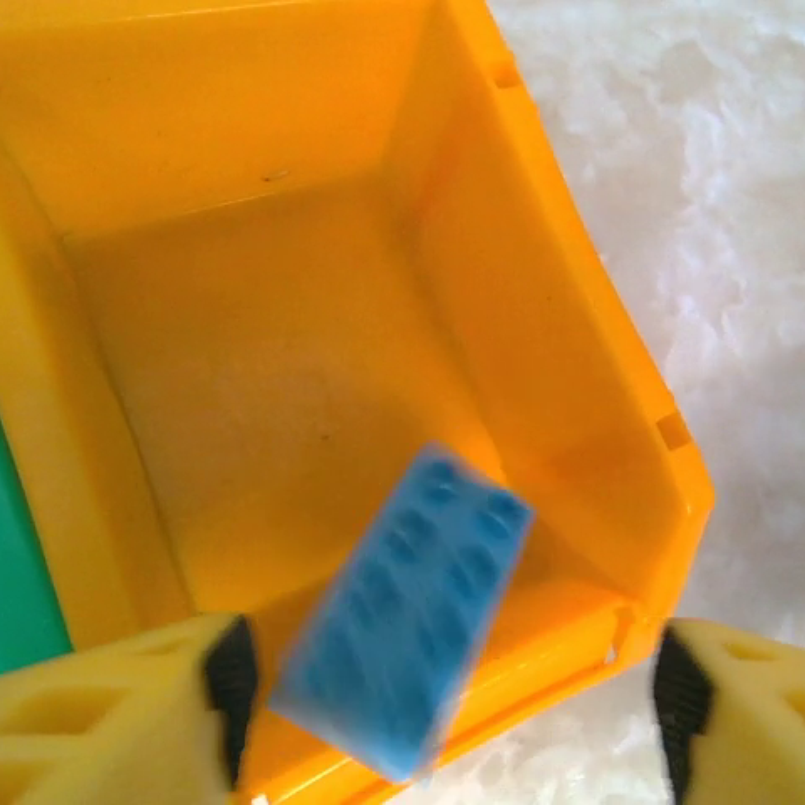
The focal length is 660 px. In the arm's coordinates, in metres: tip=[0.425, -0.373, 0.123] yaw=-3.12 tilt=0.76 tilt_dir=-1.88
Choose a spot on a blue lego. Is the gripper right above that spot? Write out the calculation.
Blue lego: pixel (383, 658)
Where the gripper would land: (402, 632)
Offset right in the image ≈ -0.004 m
Offset up in the image ≈ -0.004 m
Image right, in the arm's axes = (cos(yaw), sin(yaw)) = (cos(-3.12), sin(-3.12)) = (-1.000, -0.022)
Image up, in the arm's axes = (-sin(yaw), cos(yaw)) = (0.022, -1.000)
Move = offset right × image right + offset up × image up = -0.004 × (-1.000, -0.022) + (-0.004) × (0.022, -1.000) = (0.004, 0.004) m
New position = tip + move = (0.425, -0.373) + (0.004, 0.004) = (0.429, -0.369) m
Length of the move = √(0.004² + 0.004²) = 0.006 m
Lined up (within 0.02 m)? 0.006 < 0.02, so yes
